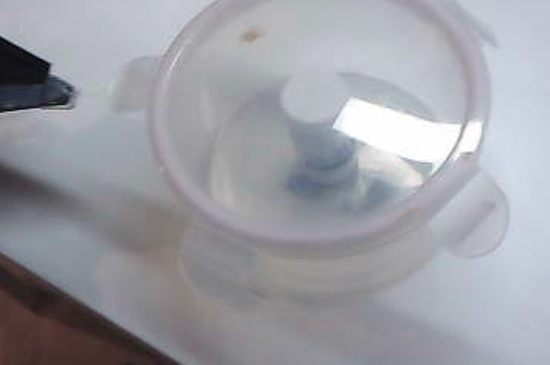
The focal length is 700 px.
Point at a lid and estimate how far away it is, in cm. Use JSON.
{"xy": [318, 110], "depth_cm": 34.2}
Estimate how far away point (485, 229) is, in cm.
35.6
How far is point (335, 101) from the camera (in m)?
0.34
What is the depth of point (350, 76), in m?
0.36
